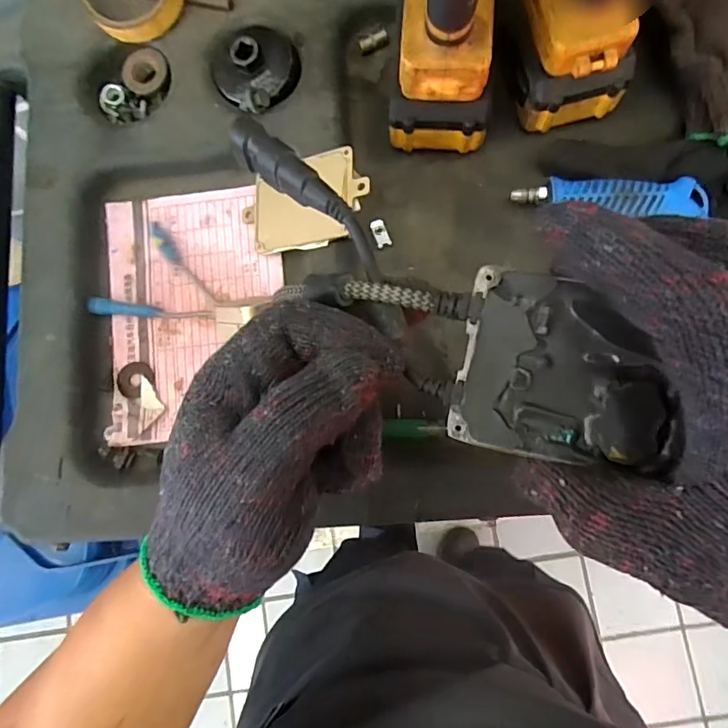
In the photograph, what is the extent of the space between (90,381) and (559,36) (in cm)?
42.7

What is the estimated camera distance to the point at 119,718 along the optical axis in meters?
0.205

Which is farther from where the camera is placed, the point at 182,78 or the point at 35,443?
the point at 182,78

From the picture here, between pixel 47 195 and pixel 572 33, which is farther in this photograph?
pixel 47 195

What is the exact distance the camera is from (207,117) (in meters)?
0.393

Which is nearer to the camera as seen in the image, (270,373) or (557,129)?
(270,373)

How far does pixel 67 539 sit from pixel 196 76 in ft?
1.251

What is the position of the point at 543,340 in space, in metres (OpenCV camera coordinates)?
(0.068, -0.009, 0.185)

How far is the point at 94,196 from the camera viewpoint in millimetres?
408

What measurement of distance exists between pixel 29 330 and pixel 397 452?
0.977 feet

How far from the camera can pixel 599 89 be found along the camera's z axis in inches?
14.31

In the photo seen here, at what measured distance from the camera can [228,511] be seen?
0.565 ft

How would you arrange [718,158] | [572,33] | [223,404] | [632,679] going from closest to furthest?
[223,404] → [572,33] → [718,158] → [632,679]

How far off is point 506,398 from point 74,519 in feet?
1.117

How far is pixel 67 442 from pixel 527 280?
0.352 meters

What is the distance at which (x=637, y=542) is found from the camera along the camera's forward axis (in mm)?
156

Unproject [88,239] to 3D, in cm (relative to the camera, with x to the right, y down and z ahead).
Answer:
(-22.8, -10.3, 40.3)

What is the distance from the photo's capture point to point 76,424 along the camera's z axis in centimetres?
37.4

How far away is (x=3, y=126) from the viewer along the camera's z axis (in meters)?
0.463

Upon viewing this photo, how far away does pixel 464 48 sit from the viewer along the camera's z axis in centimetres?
32.2

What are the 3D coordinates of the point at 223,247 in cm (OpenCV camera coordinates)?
(-11.8, -9.8, 40.9)

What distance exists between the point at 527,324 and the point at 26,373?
1.240 ft

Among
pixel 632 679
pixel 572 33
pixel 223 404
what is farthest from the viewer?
pixel 632 679
